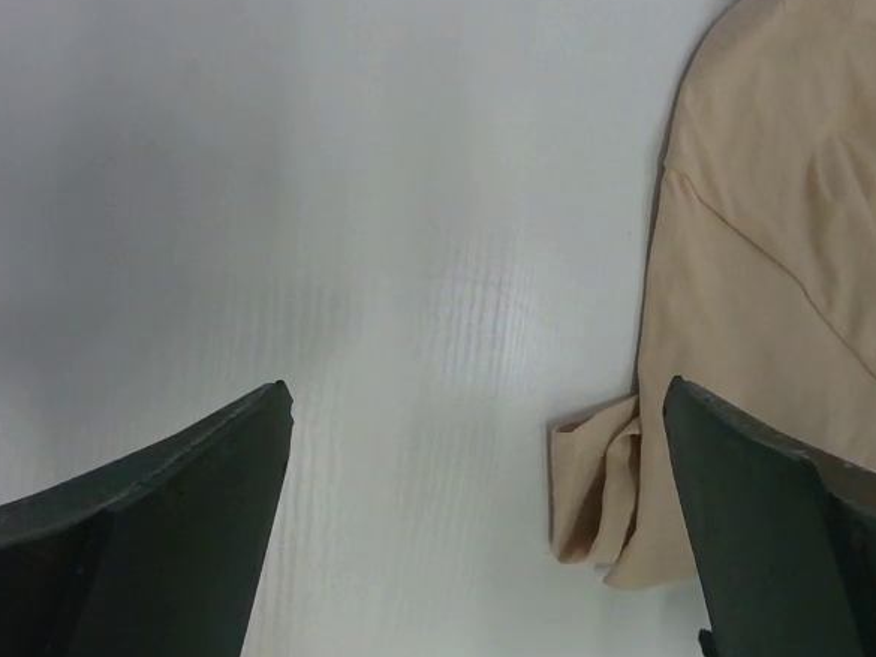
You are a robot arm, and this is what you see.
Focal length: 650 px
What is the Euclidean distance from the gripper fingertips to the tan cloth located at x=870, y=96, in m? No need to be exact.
0.32
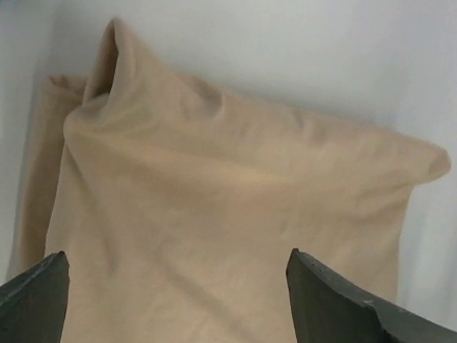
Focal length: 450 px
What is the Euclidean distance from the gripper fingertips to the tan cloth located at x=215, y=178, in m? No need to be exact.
0.12
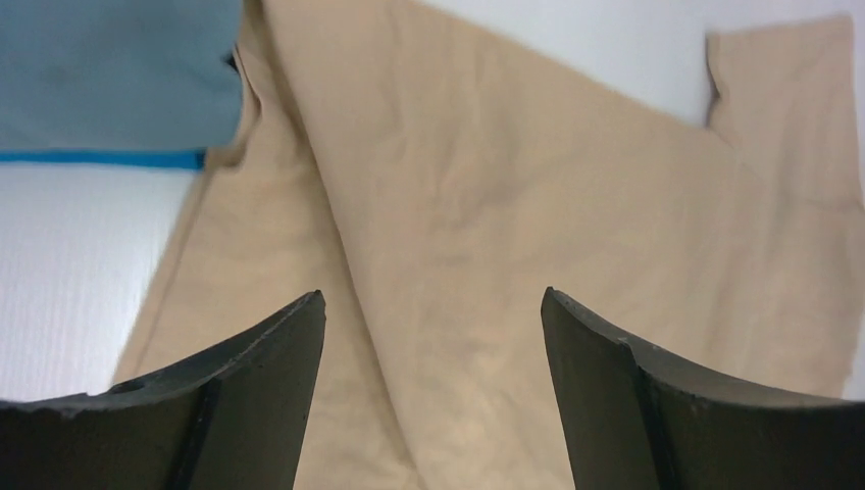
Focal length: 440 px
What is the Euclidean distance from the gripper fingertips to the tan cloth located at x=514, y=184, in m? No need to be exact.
0.18
